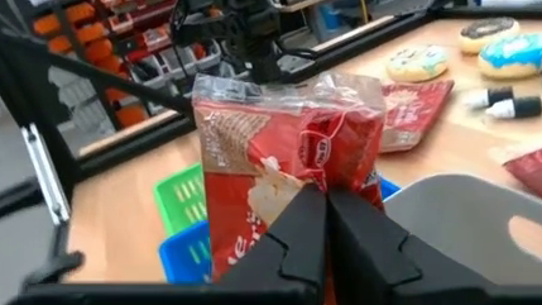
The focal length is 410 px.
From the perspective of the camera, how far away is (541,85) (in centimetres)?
43.2

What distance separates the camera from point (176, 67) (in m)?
2.26

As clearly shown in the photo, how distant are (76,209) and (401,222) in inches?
18.39

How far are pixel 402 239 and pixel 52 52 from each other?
616mm

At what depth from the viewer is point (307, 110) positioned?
0.11 m

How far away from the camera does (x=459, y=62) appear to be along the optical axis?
0.56m

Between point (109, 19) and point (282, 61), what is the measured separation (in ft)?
5.82

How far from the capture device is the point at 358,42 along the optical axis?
754mm

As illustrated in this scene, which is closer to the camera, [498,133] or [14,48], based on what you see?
[498,133]

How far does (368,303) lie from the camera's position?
0.07m

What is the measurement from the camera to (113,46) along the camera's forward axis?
238.8 cm

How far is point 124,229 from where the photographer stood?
0.46 meters

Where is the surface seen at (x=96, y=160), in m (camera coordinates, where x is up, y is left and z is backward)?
(-0.011, 0.272, -0.648)

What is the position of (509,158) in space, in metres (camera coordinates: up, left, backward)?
(-0.005, -0.204, -0.344)

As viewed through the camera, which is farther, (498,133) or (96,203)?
(96,203)

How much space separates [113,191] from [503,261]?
0.49 meters

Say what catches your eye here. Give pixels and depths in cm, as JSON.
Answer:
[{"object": "red food packet", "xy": [287, 153], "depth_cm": 11.0}]
